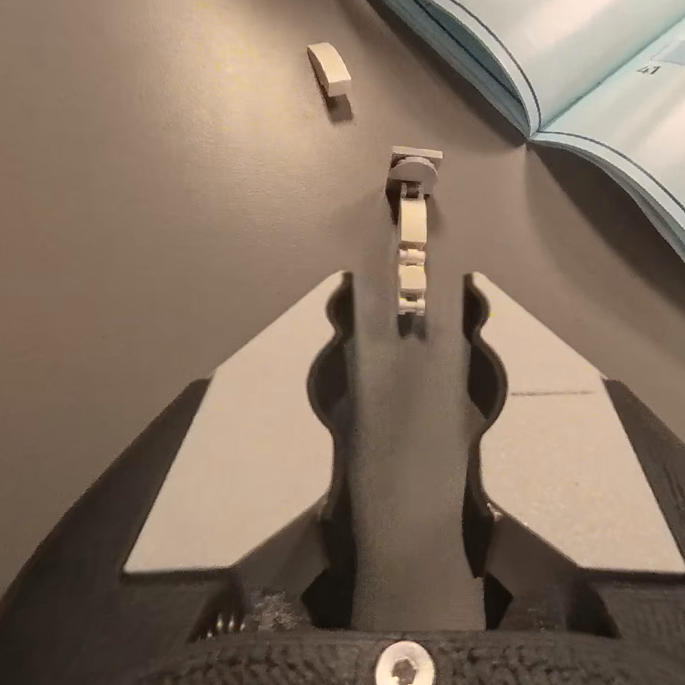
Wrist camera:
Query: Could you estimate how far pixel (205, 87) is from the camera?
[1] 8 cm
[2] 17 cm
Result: [2]
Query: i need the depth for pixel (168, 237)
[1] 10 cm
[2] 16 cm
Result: [2]
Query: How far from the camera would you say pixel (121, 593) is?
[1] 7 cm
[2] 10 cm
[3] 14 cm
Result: [1]
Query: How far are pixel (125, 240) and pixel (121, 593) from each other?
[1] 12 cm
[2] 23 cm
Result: [1]
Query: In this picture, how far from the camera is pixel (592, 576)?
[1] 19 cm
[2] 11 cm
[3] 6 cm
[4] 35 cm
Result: [3]
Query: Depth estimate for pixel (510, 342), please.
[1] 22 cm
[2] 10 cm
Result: [2]
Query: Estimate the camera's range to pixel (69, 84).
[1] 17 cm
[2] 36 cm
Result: [1]
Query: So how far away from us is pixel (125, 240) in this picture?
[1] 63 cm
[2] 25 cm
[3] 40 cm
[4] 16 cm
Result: [4]
